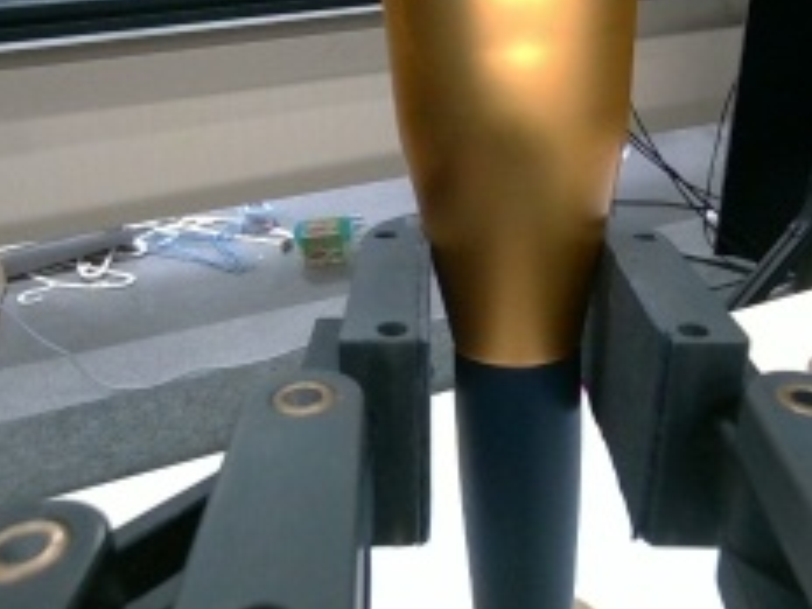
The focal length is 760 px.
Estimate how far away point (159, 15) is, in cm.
85.0
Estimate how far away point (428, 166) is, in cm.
7.9
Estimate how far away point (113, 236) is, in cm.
206.7
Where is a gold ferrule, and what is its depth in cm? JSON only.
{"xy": [512, 43], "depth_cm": 7.1}
